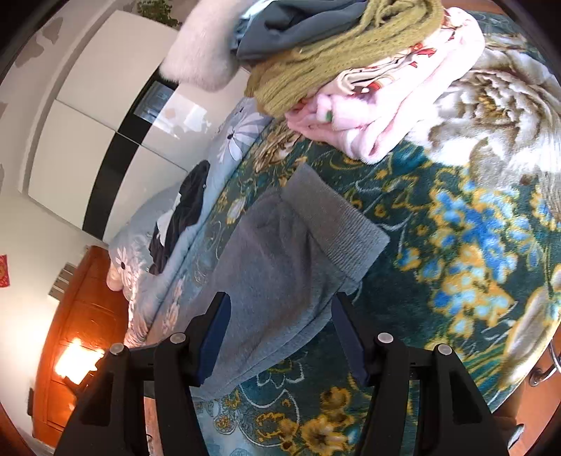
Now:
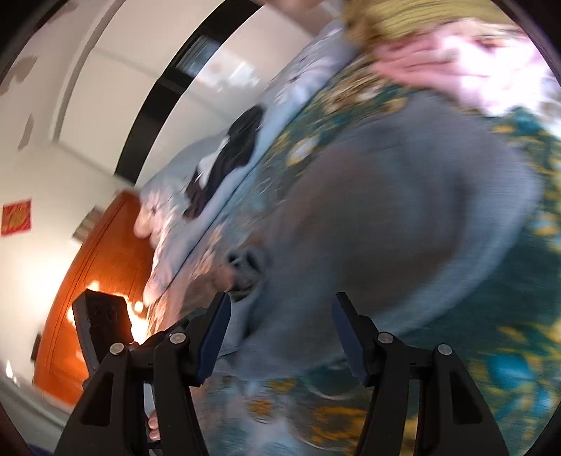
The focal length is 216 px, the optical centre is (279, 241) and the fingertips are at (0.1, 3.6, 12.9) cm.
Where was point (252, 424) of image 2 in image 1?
[221, 437]
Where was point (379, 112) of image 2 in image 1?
[289, 172]
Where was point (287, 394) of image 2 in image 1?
[237, 408]
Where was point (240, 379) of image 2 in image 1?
[208, 403]
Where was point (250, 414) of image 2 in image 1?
[218, 430]
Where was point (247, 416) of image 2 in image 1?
[217, 432]
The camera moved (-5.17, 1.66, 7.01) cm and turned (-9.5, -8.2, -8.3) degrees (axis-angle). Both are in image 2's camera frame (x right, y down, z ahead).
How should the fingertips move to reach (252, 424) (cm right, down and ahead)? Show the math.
Same point in image 1: (221, 437)
Lens distortion: too large to triangulate
Estimated depth ~ 16.7 cm
Right of the camera ~ -2.9 cm
Down from the camera ~ 19.5 cm
Offset = (right, down, depth) - fingertips = (-2.9, 19.5, 16.7) - (0.1, 3.6, 12.9) = (-3.0, 15.9, 3.8) cm
Between the fingers? no
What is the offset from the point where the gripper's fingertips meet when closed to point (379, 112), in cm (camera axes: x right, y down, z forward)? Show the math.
Same point in image 1: (289, 172)
Lens distortion: too large to triangulate
Estimated depth ~ 21.6 cm
Right of the camera ~ 12.7 cm
Down from the camera ~ -16.4 cm
Offset = (right, down, depth) - fingertips = (12.7, -16.4, 21.6) - (0.1, 3.6, 12.9) = (12.6, -20.0, 8.7) cm
Between the fingers? no
